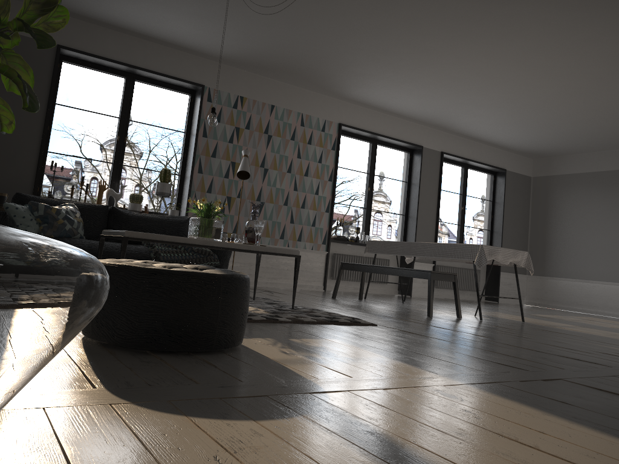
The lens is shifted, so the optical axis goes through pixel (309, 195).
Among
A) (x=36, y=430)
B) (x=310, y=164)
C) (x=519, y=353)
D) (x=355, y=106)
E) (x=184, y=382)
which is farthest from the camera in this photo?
(x=355, y=106)

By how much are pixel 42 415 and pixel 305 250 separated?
6715 millimetres

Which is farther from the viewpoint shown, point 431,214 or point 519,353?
point 431,214

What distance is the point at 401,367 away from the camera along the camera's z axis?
94.4 inches

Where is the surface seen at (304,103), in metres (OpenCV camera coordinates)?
(-0.08, -1.40, 8.10)

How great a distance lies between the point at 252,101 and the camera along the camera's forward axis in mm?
7611

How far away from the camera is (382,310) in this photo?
5488 mm

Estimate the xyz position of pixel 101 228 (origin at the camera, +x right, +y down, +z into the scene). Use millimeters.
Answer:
(-2096, 334, 5382)

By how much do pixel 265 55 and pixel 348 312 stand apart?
3.62 meters

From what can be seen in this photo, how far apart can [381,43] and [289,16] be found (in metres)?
1.15

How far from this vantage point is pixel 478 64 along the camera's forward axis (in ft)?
21.3

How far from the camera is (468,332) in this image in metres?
4.19

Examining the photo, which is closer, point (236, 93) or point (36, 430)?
point (36, 430)

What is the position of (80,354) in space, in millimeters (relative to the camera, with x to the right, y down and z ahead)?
(-846, 588, 1977)

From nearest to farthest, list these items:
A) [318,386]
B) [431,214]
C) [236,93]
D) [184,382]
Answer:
[184,382] < [318,386] < [236,93] < [431,214]

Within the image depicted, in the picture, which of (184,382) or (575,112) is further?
(575,112)

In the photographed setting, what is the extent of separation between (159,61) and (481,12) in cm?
398

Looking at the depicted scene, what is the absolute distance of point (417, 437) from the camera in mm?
1402

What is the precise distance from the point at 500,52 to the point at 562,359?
3961mm

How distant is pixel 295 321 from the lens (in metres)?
3.64

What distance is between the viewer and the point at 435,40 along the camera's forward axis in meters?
5.95

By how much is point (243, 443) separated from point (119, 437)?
0.27m

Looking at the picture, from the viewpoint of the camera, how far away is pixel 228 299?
7.46 ft
